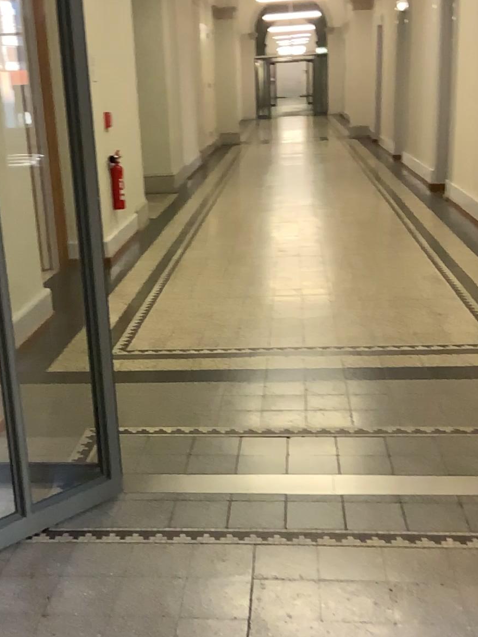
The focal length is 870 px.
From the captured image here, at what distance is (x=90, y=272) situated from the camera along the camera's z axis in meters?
2.92

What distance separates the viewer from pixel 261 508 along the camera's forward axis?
3.07m

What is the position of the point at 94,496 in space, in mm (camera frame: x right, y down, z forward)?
(-522, 643, 3096)

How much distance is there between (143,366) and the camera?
14.9 feet

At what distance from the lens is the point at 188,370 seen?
177 inches

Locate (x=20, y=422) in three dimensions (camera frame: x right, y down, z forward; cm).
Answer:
(-74, 35, 288)

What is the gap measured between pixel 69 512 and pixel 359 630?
1.13 m

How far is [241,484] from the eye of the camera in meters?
3.26

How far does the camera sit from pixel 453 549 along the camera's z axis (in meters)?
2.77

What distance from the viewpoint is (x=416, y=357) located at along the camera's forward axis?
4.62 meters

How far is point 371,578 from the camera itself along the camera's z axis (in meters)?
2.62

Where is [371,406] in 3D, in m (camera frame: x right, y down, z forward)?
(0.60, 0.40, 4.00)

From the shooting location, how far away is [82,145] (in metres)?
2.80
